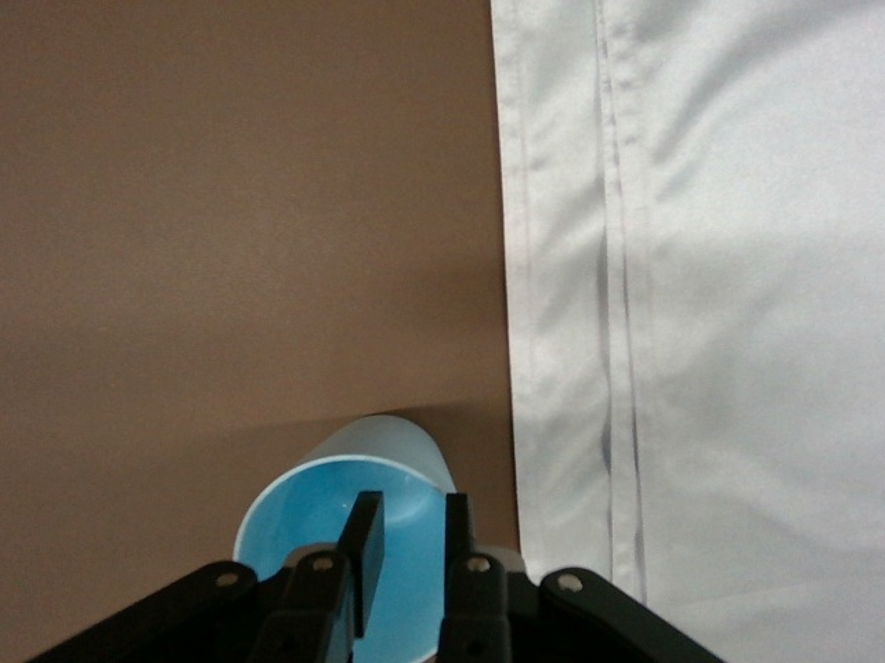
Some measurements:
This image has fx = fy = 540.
hand lateral shift for the cloth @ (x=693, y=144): 0.116 meters right
the blue cup distance from lens: 0.175 meters
side shift to align with the blue cup: 0.011 meters left
the cloth depth along approach from the fingertips: 0.078 meters
